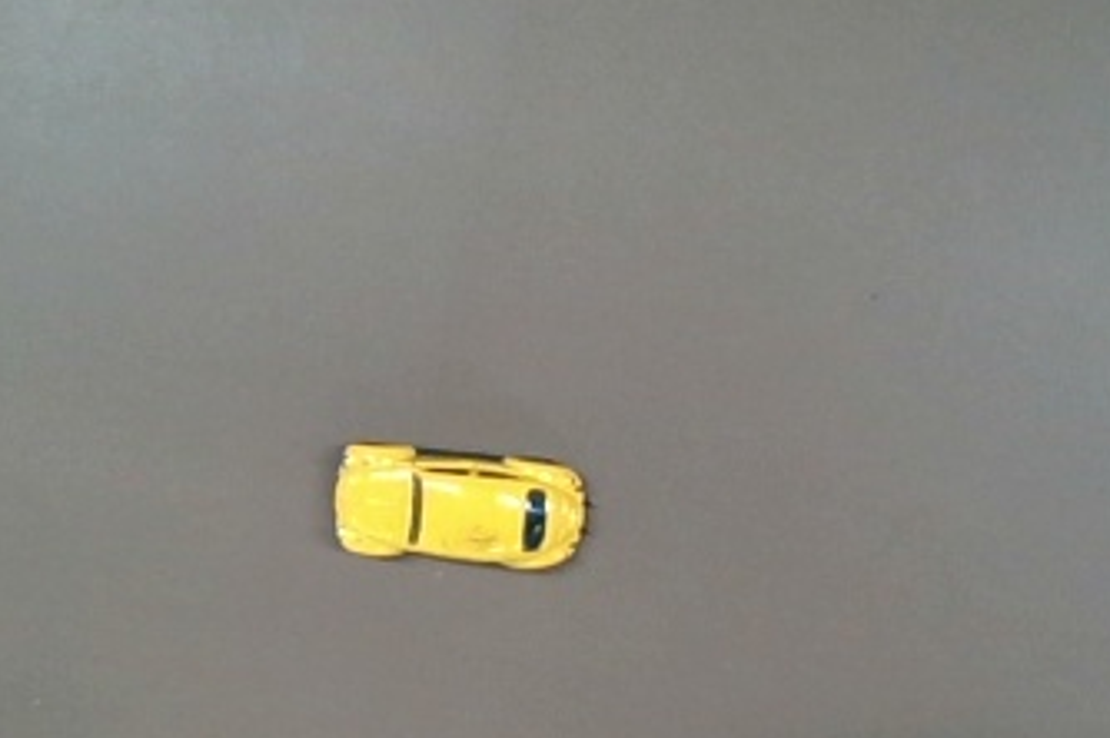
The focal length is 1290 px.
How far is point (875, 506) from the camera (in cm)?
55.8
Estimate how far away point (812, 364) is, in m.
0.549
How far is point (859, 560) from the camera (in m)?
0.562
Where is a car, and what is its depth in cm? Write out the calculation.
Pixel: (463, 506)
Endpoints: (333, 495), (585, 518)
Apparent size = √((585 - 333)² + (518 - 495)²) = 253 px
Actual size ≈ 10.9 cm
Depth = focal length × actual size / apparent size = 1290 × 10.9 / 253 = 55.6 cm
